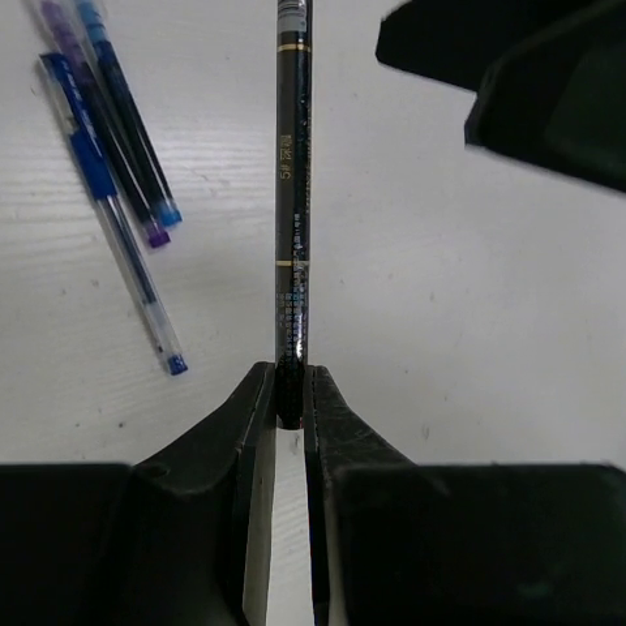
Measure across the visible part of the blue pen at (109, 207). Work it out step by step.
Actual size ≈ 14.6 cm
Edges: (49, 53), (175, 374)
Size in pixels = √((175 − 49)² + (374 − 53)²) = 345 px
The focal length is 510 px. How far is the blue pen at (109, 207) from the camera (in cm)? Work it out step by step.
Depth = focal length × actual size ÷ size in pixels = 510 × 14.6 ÷ 345 = 21.6 cm
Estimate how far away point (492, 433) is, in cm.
33.9
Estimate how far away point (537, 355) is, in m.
0.370
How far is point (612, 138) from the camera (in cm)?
6.9
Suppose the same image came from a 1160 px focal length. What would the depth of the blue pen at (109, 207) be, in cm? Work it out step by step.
Depth = focal length × actual size ÷ size in pixels = 1160 × 14.6 ÷ 345 = 49.1 cm
